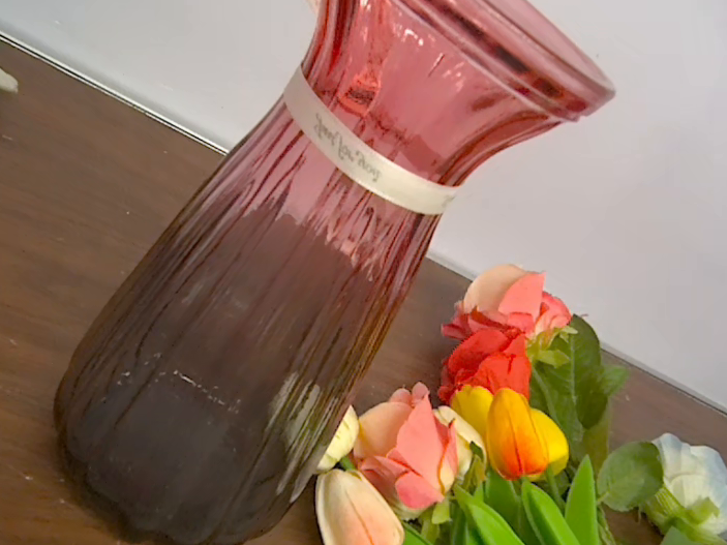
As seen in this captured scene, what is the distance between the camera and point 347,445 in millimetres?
336

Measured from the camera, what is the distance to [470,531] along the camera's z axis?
1.112 feet

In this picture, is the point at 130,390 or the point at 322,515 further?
the point at 322,515

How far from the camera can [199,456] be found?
0.24 meters

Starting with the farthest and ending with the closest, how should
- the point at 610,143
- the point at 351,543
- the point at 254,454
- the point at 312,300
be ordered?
1. the point at 610,143
2. the point at 351,543
3. the point at 254,454
4. the point at 312,300

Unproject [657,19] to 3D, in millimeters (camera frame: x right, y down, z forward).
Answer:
(234, -186, 553)

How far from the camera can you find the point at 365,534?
11.85 inches

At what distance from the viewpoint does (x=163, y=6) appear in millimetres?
501

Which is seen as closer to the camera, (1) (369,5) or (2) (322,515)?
(1) (369,5)

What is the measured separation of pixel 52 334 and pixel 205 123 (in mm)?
278

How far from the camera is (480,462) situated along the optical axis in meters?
0.37

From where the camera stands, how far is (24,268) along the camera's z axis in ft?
1.08

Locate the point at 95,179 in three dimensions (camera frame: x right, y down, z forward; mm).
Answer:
(-153, -48, 407)

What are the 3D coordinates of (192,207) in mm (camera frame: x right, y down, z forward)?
(-56, -19, 232)

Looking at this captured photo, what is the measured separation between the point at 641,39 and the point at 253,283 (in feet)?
1.52

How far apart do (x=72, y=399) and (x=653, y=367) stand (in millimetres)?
713

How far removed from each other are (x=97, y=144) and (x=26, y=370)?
0.18 metres

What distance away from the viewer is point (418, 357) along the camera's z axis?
48.3 cm

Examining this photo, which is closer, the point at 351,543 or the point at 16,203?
the point at 351,543

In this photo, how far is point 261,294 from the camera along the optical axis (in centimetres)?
22.0

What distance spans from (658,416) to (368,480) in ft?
1.50

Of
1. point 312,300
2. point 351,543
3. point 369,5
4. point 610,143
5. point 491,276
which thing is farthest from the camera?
point 610,143

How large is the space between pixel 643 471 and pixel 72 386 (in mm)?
331
